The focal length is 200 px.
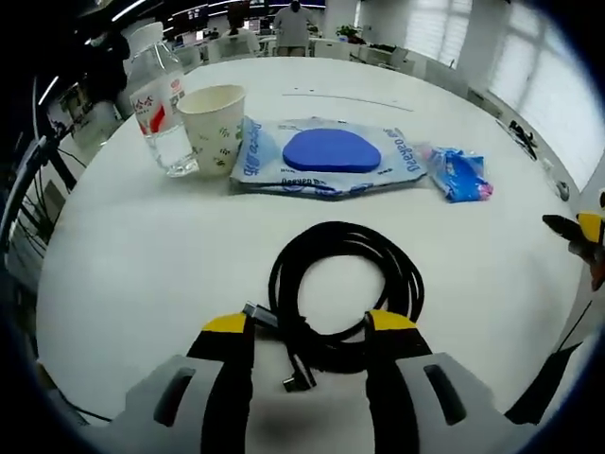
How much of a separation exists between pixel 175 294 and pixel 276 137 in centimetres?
19.6

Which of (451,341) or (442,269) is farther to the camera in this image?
(442,269)

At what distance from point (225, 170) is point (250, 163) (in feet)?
0.095

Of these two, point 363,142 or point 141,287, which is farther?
point 363,142

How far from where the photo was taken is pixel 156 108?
11.7 cm

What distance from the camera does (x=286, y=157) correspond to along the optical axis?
198mm

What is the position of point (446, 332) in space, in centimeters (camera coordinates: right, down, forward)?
(11.7, 9.0, 12.1)

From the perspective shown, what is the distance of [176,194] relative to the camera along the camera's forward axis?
182 mm

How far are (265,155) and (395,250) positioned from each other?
15.9 centimetres

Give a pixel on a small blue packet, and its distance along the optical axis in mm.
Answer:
(458,173), 225 mm

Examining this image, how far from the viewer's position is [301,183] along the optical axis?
0.184 m

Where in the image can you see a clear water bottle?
(161,109)

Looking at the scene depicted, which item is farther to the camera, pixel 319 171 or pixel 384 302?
pixel 319 171

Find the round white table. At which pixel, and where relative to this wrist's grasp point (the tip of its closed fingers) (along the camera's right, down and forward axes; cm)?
[142, 255], offset (-15.6, -2.2, 1.7)

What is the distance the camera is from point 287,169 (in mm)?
193

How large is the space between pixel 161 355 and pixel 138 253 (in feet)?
0.329

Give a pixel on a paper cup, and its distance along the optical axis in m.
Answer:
(213, 126), 0.138 m

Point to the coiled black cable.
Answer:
(345, 288)

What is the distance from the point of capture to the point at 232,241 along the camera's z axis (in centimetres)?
15.7

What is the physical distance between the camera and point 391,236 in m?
0.169

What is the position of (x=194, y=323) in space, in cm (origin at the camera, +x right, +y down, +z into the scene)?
(-8.5, 7.2, 11.8)

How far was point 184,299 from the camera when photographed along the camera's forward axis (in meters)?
0.127
